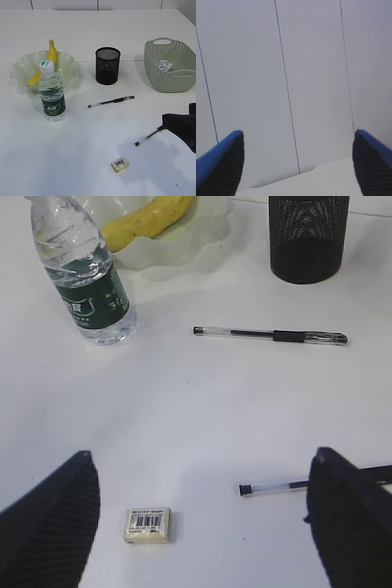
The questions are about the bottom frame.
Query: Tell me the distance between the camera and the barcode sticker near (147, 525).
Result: 11.3 inches.
